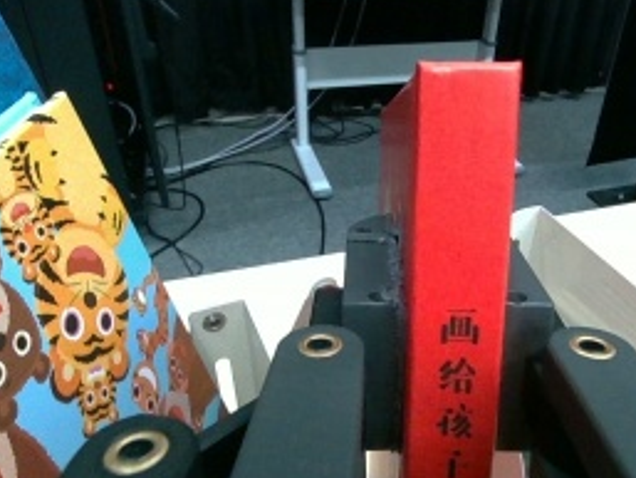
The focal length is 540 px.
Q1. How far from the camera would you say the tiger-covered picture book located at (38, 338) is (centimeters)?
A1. 13.4 centimeters

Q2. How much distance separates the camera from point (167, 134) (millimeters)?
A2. 2189 millimeters

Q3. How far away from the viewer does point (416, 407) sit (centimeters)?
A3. 7.2 centimeters

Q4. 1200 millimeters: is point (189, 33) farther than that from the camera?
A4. yes

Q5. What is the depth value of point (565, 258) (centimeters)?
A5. 24.7 centimeters

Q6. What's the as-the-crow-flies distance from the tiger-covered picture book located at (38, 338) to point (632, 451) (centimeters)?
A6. 12.7 centimeters

